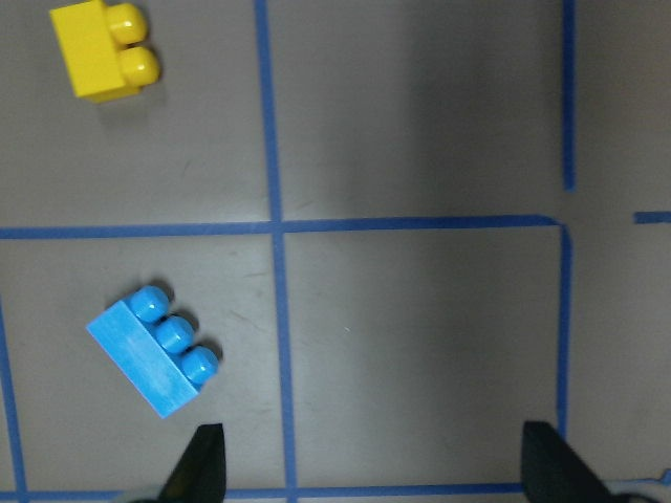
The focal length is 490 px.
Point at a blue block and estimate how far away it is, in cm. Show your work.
Location: (148, 343)
Endpoints: (117, 302), (195, 396)
Size in the image = sqrt((195 - 117)^2 + (396 - 302)^2) = 122 px
True size: about 9.4 cm
Depth = focal length * true size / size in the image = 490 * 9.4 / 122 = 37.8 cm
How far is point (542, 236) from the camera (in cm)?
37.2
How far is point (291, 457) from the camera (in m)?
0.395
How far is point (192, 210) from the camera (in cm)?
36.6
